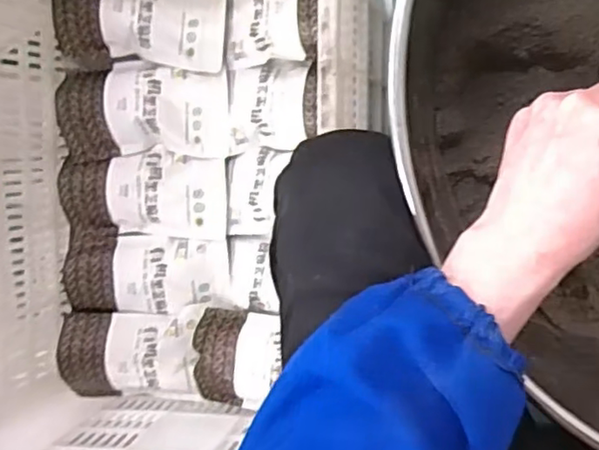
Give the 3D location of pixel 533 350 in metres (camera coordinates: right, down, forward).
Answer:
(0.207, 0.112, 0.525)

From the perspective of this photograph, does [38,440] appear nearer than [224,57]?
No

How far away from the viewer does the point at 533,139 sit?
0.314 m

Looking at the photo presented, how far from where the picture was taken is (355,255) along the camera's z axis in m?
0.366

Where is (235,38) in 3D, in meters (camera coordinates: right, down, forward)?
(-0.077, -0.234, 0.789)

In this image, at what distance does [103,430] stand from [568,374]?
569mm

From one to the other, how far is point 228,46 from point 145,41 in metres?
0.101

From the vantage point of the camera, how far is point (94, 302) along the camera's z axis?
0.891 metres

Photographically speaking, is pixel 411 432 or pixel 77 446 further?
pixel 77 446

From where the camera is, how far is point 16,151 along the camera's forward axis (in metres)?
0.840

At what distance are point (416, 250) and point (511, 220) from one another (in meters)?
0.069

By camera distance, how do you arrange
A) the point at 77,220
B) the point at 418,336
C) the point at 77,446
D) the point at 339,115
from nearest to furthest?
the point at 418,336 < the point at 339,115 < the point at 77,446 < the point at 77,220

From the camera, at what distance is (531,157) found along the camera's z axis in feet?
1.027

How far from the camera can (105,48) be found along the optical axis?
84.4 cm

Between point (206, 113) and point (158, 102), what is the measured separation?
0.060 meters

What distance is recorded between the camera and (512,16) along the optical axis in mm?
511

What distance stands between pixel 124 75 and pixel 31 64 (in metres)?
0.106

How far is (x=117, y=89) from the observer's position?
82.9 centimetres

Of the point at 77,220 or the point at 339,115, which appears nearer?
the point at 339,115

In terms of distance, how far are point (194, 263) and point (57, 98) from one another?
0.873ft

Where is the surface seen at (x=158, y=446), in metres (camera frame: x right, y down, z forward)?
(-0.159, 0.262, 0.804)

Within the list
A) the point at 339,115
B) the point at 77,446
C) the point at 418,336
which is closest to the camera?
the point at 418,336

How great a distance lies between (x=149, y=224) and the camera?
33.37 inches
